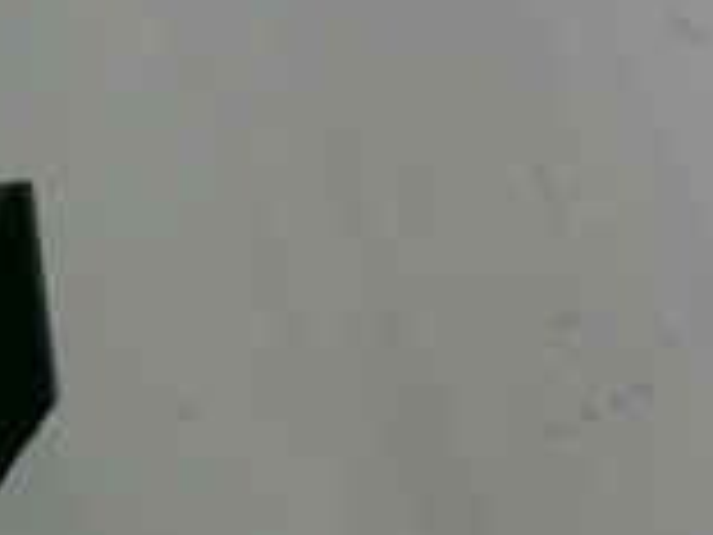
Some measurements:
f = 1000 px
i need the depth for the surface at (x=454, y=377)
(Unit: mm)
Approximately 292 mm.
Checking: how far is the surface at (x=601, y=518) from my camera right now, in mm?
Approximately 287 mm.
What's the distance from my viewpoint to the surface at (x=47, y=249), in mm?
Approximately 292 mm.
